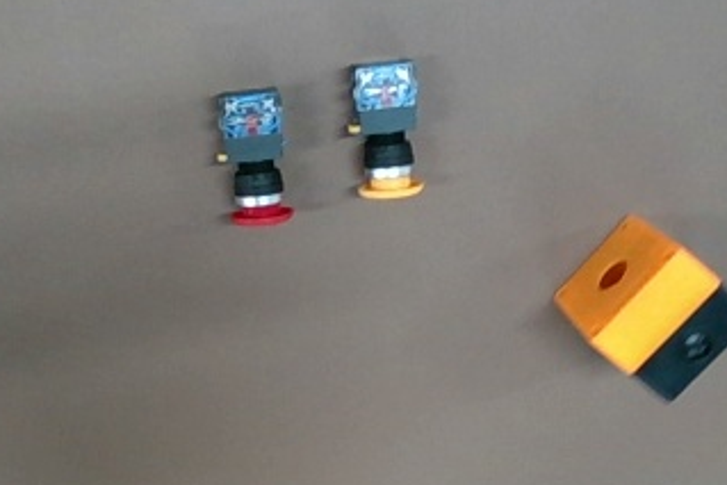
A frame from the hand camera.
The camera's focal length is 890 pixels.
Operator: What gripper opening do I need for the orange block?
Robot: Roughly 0.072 m.
